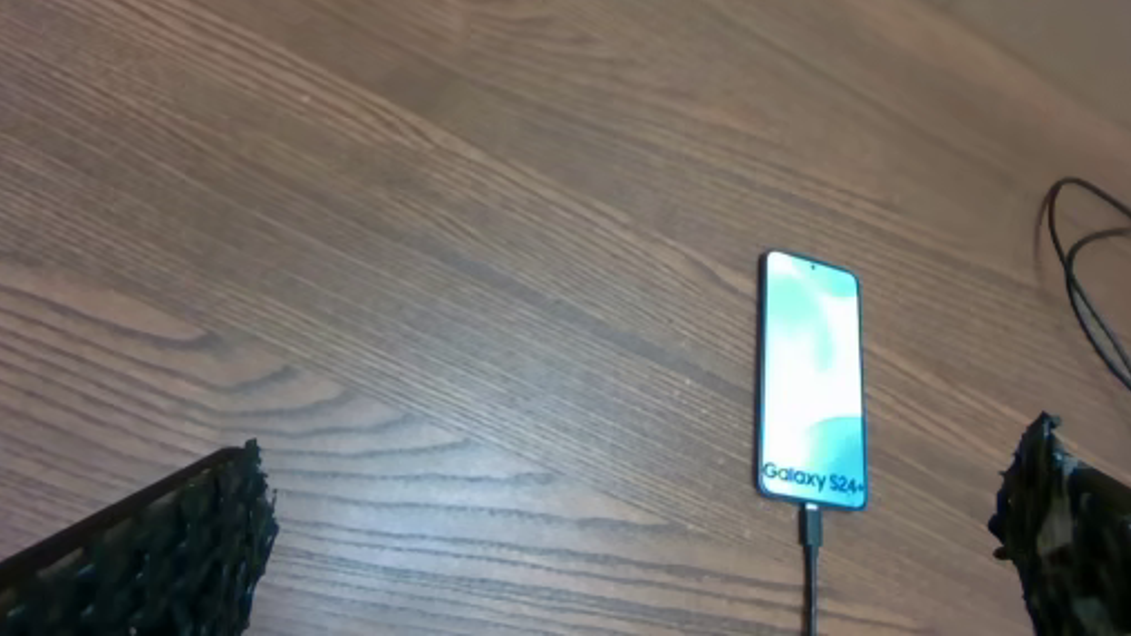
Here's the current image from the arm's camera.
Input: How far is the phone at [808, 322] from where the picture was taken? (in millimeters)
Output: Approximately 470 millimeters
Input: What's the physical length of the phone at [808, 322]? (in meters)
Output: Approximately 0.153 meters
